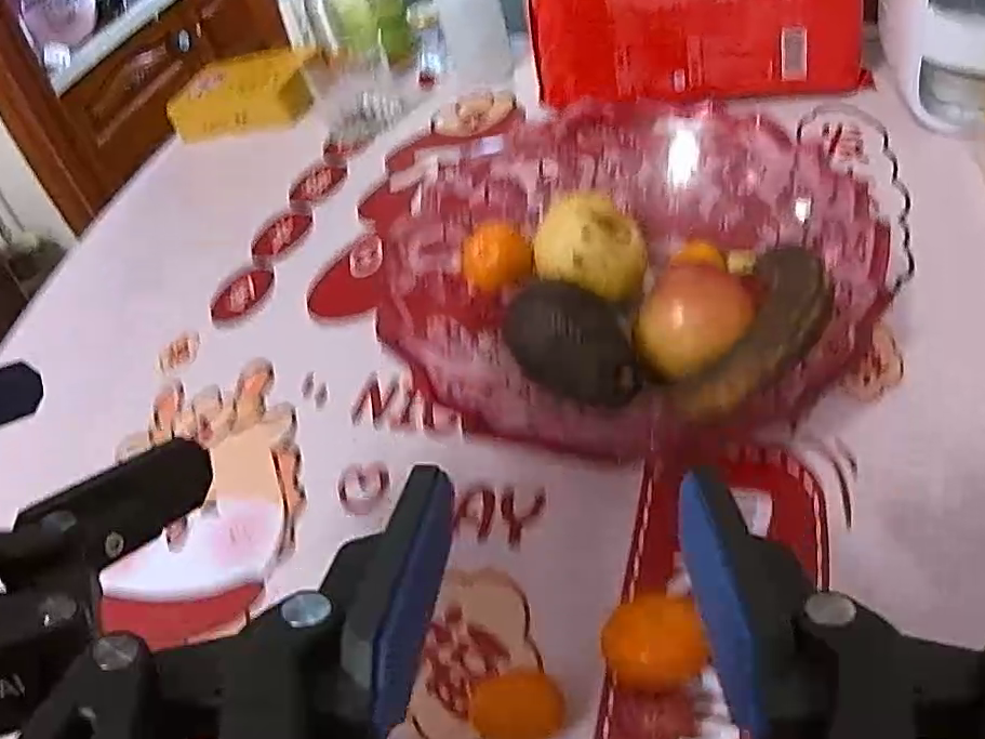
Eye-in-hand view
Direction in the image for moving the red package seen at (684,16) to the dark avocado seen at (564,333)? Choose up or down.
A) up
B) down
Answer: B)
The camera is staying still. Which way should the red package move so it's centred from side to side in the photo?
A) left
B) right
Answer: A)
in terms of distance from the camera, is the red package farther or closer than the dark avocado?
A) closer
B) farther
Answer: B)
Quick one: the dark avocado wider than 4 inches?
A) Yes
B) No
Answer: B)
